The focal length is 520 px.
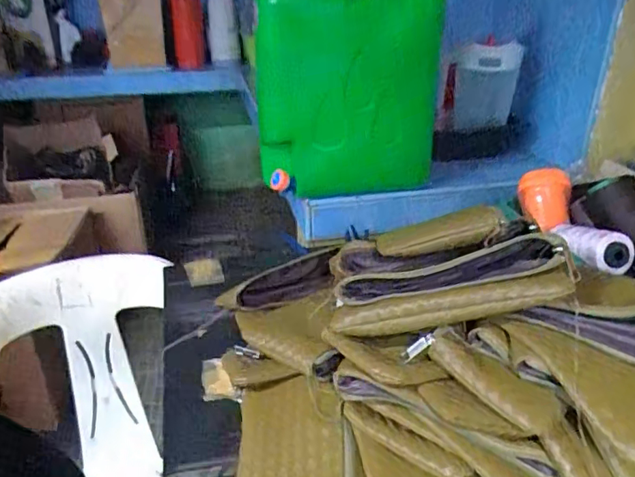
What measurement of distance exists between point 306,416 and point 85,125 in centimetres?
223.5

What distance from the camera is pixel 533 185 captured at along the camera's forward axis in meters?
0.769

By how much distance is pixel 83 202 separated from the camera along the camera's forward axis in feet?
6.482

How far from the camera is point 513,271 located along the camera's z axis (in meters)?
0.437

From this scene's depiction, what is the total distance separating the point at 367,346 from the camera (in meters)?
0.472

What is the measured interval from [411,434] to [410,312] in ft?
0.326

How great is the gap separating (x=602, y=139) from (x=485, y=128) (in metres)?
0.235

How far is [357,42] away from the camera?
23.30 inches

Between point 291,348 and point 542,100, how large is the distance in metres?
0.871

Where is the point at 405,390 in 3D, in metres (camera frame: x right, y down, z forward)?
(0.072, 0.125, 0.427)

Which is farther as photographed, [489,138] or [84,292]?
[489,138]

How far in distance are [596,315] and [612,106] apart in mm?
805

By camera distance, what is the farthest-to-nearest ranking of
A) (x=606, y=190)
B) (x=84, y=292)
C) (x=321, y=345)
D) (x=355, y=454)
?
(x=84, y=292), (x=606, y=190), (x=321, y=345), (x=355, y=454)

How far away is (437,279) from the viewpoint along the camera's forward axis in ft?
1.531

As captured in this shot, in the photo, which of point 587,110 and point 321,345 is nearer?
point 321,345

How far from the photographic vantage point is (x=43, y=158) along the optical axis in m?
2.360

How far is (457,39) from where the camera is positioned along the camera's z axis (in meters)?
1.177

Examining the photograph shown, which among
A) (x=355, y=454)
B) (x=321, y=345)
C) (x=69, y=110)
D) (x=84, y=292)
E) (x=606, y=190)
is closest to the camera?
(x=355, y=454)

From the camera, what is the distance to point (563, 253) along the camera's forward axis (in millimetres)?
414

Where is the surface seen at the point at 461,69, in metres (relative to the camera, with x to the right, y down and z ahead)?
(0.300, -0.352, 1.080)

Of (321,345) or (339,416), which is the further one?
(321,345)

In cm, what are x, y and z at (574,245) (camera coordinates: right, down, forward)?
(32.3, 0.9, 65.1)

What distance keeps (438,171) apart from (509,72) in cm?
24.9
